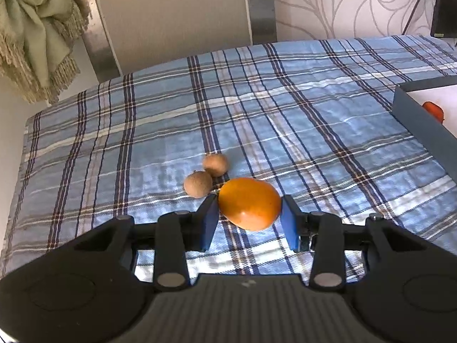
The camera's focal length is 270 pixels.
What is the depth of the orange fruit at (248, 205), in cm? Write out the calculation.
Real size ≈ 2.8 cm
Edges: (242, 228), (255, 179)
Size in the image = √((255 - 242)² + (228 - 179)²) = 51 px
Distance from the camera = focal length × real size / size in the image = 270 × 2.8 / 51 = 14.8 cm
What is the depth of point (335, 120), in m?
0.303
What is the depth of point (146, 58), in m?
0.499
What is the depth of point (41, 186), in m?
0.266
